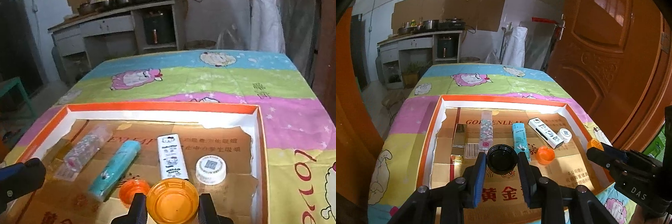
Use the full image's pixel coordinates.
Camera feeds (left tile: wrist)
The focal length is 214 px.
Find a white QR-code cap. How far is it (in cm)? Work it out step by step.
Location: (212, 169)
Opposite edges: (195, 170), (226, 170)
Size in pixels = 226 - 195 = 31 px
Real size ≈ 3.0 cm
Depth = focal length × real size / size in pixels = 214 × 3.0 / 31 = 20.7 cm
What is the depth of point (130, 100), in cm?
36.7
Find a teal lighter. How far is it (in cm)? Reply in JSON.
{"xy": [116, 172], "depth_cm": 21.7}
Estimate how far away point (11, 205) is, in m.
0.213
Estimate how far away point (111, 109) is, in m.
0.305
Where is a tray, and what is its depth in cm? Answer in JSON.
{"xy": [164, 106], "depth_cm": 28.0}
